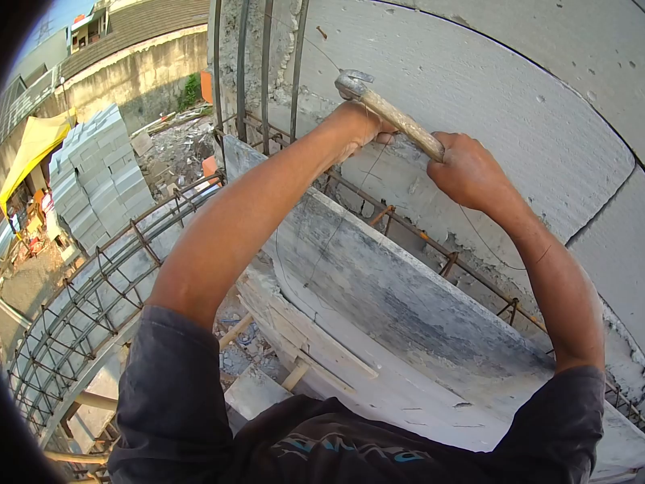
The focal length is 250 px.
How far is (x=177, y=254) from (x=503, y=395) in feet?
1.673

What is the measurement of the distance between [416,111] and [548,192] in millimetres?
222

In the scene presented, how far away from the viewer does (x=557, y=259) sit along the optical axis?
0.166 m

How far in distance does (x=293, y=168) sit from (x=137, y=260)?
603mm

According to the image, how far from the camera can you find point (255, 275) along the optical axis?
0.715m

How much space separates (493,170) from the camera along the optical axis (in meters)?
0.206

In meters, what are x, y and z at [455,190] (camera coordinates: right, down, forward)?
(0.142, -0.056, 0.236)

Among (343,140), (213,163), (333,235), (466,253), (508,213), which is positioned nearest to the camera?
(508,213)

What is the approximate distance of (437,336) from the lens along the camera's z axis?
313 mm

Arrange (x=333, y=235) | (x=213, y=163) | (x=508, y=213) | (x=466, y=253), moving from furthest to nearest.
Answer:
(x=213, y=163), (x=466, y=253), (x=333, y=235), (x=508, y=213)

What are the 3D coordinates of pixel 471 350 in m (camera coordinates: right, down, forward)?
(0.205, 0.157, 0.279)

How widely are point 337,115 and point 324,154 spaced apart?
0.188 ft

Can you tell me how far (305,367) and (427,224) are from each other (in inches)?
47.10

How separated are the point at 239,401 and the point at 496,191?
143.4 centimetres

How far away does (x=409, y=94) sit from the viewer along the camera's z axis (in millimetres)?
290

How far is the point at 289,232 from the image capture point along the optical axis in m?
0.421

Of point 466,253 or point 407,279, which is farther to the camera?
point 466,253

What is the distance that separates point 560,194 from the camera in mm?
209

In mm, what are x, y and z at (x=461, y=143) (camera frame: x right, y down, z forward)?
(151, -110, 227)

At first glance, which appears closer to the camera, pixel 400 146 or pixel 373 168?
pixel 400 146

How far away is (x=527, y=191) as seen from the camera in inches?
9.70

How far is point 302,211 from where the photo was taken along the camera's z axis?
1.171 ft

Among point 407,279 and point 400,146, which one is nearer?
point 407,279
